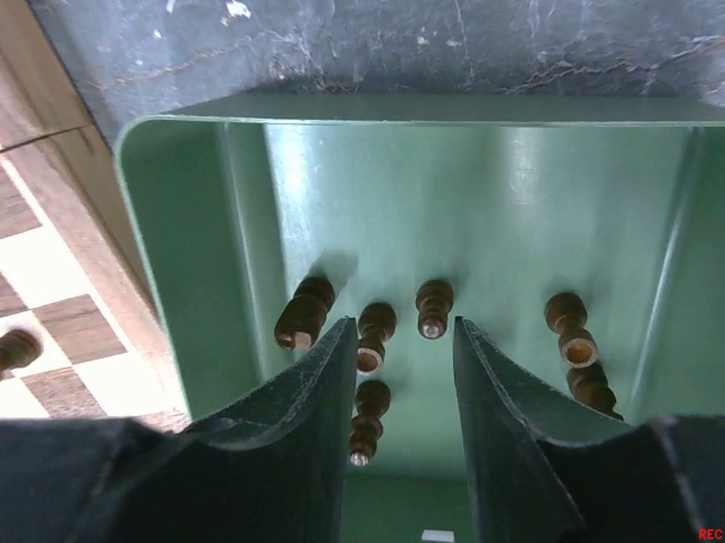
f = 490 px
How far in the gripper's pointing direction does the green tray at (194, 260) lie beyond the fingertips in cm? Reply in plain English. 2.9 centimetres.
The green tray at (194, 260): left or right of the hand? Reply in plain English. I'm going with left.
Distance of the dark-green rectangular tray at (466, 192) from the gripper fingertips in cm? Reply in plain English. 6.5 centimetres in a straight line.
